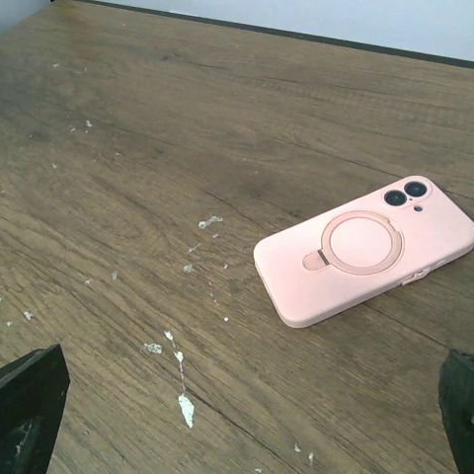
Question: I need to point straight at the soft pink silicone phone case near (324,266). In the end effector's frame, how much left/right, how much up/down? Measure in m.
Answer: Right by 0.047 m, then down by 0.063 m

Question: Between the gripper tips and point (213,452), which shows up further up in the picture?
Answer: The gripper tips

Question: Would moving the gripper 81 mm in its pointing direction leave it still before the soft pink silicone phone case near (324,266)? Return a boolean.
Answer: True

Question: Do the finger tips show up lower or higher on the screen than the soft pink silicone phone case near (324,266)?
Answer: Lower

